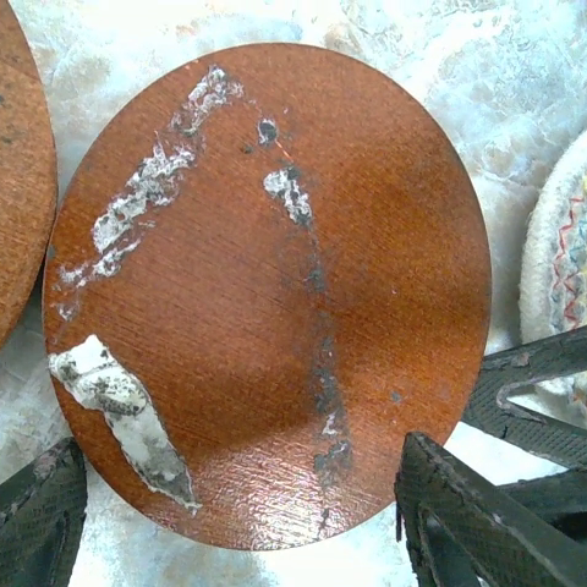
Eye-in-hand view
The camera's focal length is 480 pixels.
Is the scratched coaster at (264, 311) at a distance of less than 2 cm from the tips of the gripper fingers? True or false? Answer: false
